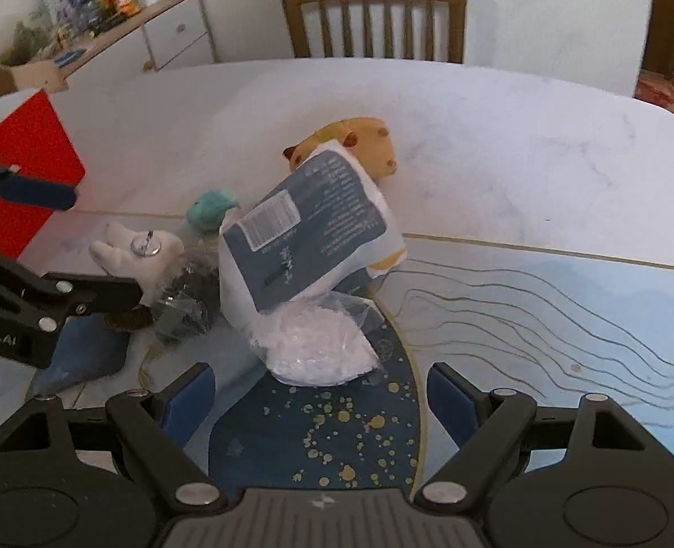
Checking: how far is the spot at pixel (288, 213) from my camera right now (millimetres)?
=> 210
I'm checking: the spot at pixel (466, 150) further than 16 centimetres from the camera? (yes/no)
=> yes
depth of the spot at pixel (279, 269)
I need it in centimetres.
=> 20.7
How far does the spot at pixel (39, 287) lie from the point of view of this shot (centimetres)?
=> 13.9
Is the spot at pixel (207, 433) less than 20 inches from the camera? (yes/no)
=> yes
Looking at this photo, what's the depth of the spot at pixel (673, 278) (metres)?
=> 0.224
